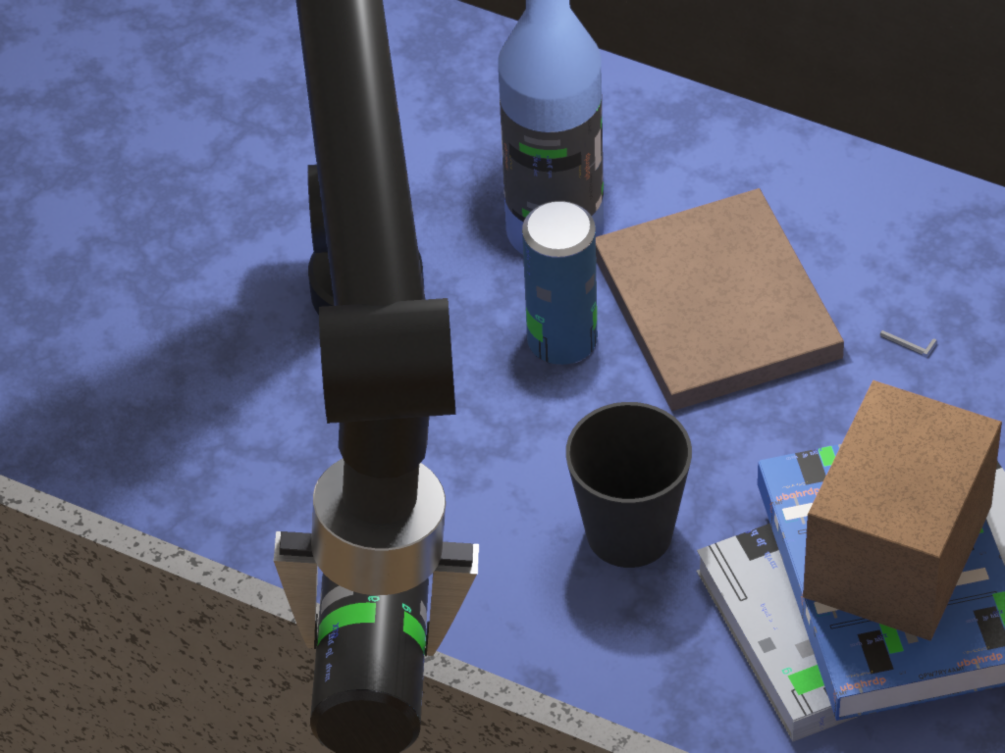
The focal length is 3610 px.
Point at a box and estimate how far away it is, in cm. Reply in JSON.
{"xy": [716, 299], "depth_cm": 271.9}
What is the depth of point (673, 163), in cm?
283.5
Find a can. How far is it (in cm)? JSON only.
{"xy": [560, 282], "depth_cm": 263.2}
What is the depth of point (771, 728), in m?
2.506
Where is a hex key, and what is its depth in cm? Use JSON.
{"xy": [909, 344], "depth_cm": 270.8}
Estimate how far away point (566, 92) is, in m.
2.629
